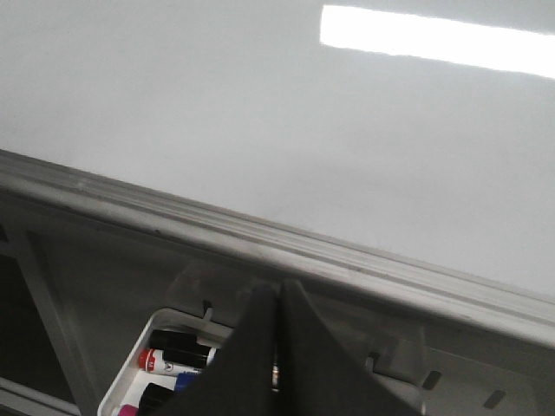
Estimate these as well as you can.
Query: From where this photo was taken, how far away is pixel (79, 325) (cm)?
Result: Roughly 40.8cm.
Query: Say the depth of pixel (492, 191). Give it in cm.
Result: Roughly 18.7cm.
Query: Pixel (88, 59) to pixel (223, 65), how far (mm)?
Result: Roughly 72mm.
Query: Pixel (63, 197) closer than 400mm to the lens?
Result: Yes.
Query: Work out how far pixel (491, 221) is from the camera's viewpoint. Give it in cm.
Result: Roughly 18.7cm.
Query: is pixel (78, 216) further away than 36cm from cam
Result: No.
